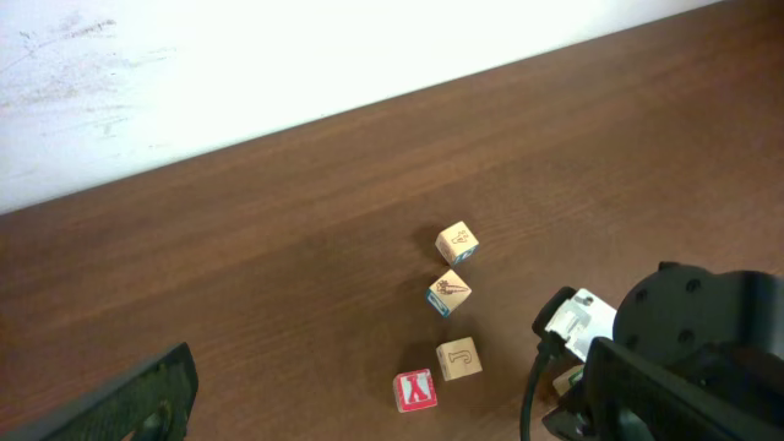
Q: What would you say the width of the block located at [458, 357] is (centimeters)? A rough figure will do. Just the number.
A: 4
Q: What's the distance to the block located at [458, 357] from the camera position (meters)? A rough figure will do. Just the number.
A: 0.35
